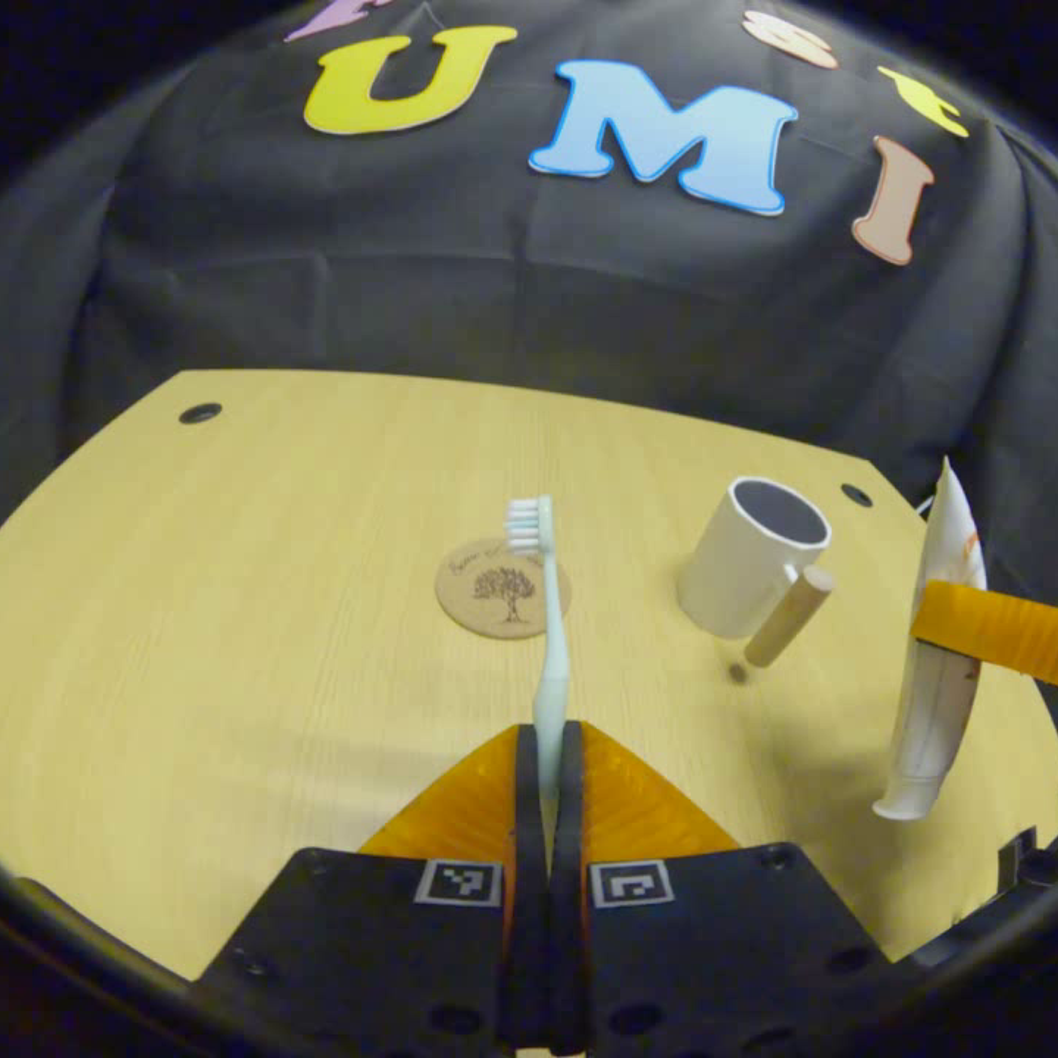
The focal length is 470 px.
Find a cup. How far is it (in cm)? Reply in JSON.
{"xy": [753, 556], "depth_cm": 28.8}
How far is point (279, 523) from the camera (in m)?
0.360
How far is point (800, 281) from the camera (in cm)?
61.6
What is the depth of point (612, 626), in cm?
33.2
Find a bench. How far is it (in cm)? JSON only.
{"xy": [197, 661], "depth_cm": 23.0}
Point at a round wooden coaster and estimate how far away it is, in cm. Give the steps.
Pixel: (491, 588)
Edge pixels: (435, 588), (541, 588)
Size in pixels = 541 - 435 = 106 px
True size ≈ 7.7 cm
Depth = focal length · true size / size in pixels = 470 · 7.7 / 106 = 34.1 cm
